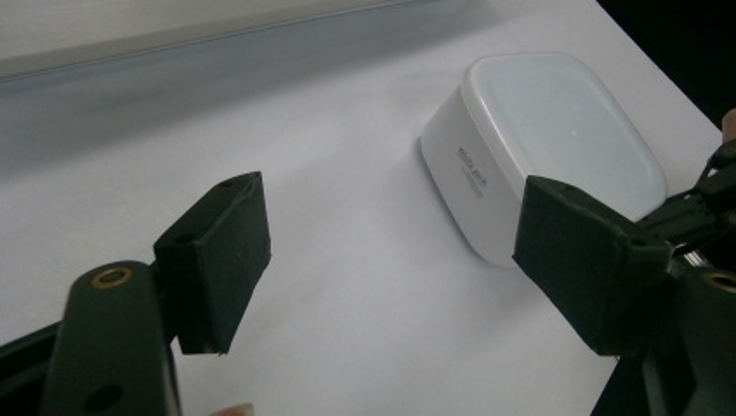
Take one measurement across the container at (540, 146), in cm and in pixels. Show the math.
True span ≈ 13.2 cm
Edges: (441, 197), (620, 107)
Apparent span = √((620 - 441)² + (197 - 107)²) = 200 px
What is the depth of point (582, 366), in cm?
22.2
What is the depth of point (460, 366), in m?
0.190
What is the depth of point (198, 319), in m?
0.075
